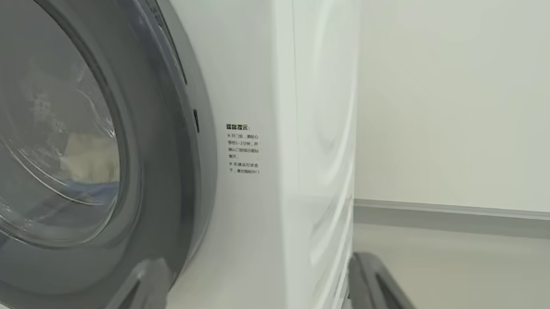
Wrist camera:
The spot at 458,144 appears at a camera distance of 102 cm.
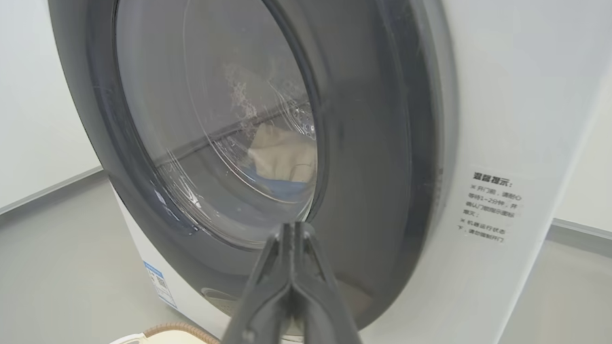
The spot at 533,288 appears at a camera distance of 77 cm.
